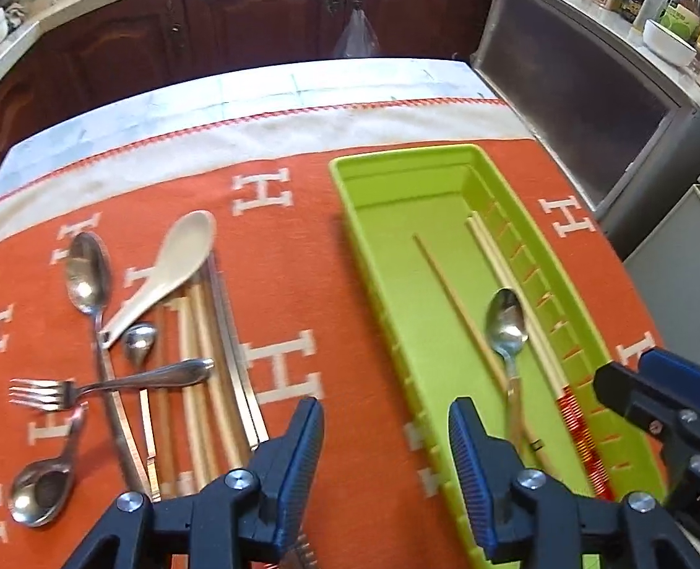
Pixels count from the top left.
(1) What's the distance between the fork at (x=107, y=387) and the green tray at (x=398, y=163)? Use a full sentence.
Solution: The green tray at (x=398, y=163) lies at a distance from the fork at (x=107, y=387) of about 25.3 cm.
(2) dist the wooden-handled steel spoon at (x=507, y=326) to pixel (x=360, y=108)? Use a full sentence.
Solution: The wooden-handled steel spoon at (x=507, y=326) and pixel (x=360, y=108) sit about 26.7 cm from each other.
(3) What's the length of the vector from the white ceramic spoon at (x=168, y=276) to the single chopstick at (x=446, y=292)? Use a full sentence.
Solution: Between the white ceramic spoon at (x=168, y=276) and the single chopstick at (x=446, y=292), the distance is 19.1 cm.
